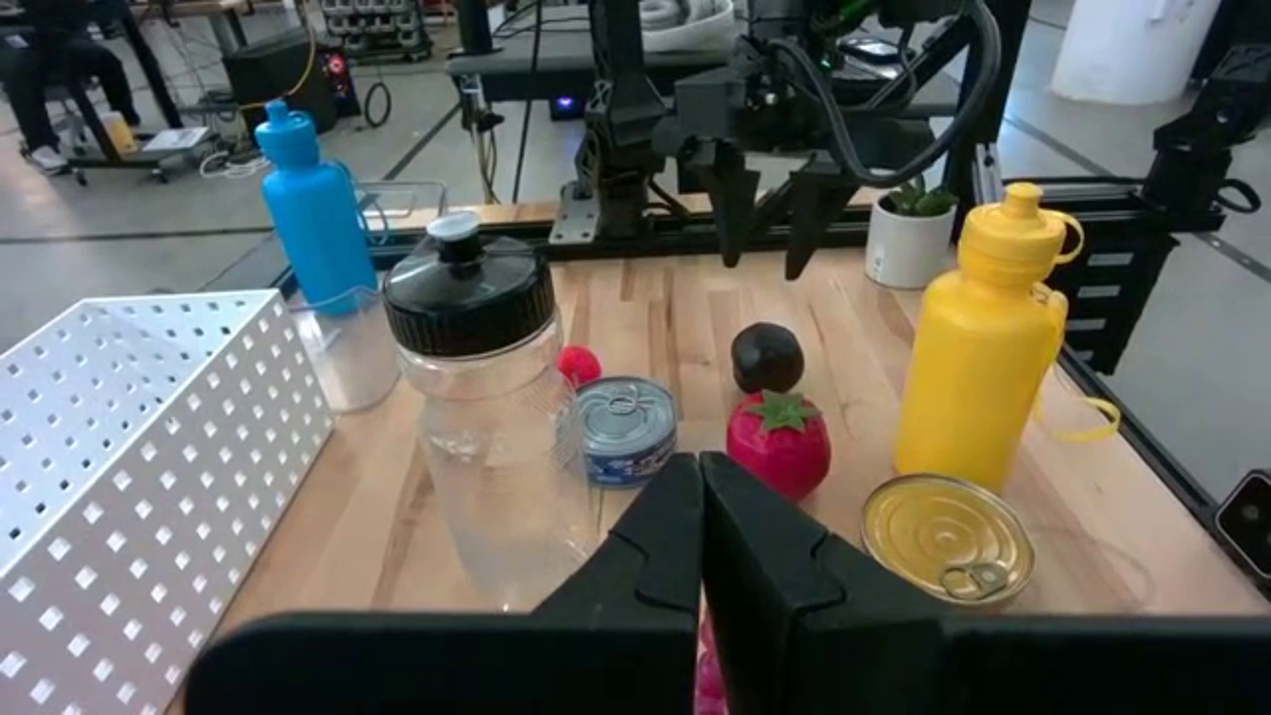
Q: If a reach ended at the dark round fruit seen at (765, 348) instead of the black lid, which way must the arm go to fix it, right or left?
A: left
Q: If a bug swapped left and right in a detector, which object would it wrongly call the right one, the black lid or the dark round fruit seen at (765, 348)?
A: the black lid
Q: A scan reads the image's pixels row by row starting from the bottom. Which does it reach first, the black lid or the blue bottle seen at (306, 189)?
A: the black lid
